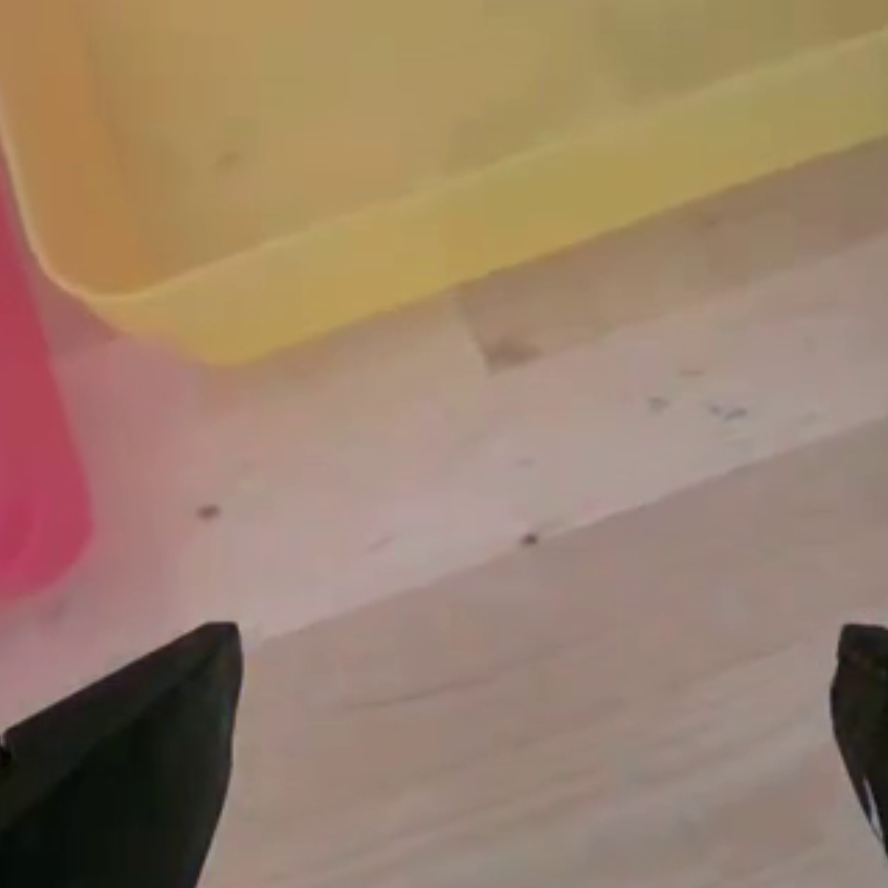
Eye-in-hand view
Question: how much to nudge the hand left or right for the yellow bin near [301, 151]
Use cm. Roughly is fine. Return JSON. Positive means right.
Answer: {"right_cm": -5}

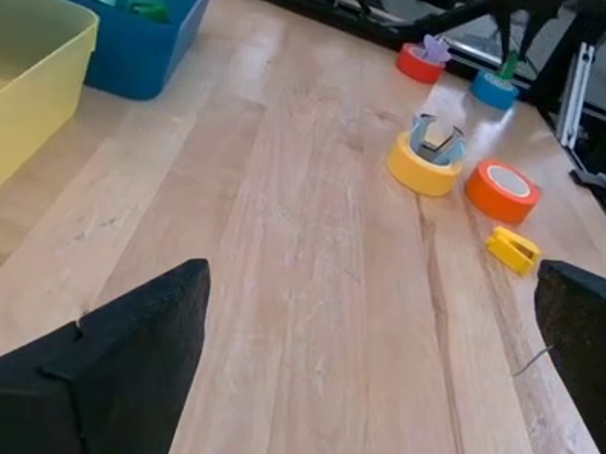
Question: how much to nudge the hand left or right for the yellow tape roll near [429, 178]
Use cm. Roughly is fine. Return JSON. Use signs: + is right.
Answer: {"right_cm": 8}

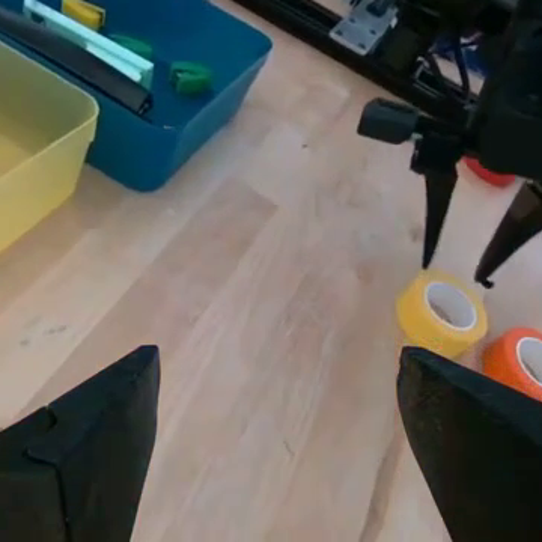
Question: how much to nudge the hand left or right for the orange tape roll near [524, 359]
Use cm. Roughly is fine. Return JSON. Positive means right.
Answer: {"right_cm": 21}

